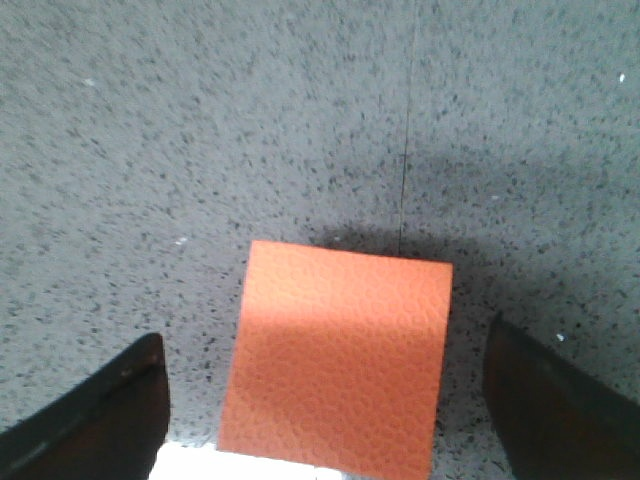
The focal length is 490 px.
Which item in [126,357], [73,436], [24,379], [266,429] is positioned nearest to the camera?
[73,436]

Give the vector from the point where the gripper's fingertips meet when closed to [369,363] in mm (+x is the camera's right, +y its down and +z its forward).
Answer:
(12, 6, 23)

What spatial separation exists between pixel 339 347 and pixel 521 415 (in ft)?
0.183

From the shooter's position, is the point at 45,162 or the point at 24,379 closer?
the point at 24,379

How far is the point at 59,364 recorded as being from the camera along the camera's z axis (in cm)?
21.0

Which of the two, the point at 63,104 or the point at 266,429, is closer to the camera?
the point at 266,429

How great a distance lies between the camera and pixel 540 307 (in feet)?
0.655

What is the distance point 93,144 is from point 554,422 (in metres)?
0.221

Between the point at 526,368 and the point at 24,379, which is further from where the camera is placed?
the point at 24,379

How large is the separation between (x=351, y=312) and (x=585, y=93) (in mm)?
158

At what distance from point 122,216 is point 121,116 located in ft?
0.164

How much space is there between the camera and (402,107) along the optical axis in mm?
226

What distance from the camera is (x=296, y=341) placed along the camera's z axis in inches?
5.63

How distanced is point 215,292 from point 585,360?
0.496ft

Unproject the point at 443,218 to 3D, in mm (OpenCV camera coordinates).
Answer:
(54, -4, 211)

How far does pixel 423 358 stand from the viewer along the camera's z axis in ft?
0.455

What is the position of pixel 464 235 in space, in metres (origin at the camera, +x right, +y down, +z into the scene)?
(0.063, 0.003, 0.209)

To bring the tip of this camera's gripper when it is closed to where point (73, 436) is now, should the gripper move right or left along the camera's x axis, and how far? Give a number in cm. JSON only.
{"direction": "left", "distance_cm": 3.9}

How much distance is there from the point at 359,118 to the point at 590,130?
100mm

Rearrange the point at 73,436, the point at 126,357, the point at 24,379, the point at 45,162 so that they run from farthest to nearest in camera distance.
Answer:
the point at 45,162 → the point at 24,379 → the point at 126,357 → the point at 73,436

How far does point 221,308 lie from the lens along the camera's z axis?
0.689 feet

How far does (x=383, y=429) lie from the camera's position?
5.30 inches

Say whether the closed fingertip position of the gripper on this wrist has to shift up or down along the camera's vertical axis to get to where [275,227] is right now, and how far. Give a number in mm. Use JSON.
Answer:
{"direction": "up", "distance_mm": 32}

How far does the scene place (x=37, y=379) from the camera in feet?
0.686

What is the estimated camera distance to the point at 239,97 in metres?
0.234

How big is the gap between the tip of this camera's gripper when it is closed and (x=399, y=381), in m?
0.031

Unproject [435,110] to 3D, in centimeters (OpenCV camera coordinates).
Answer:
(5.4, -5.3, 22.4)
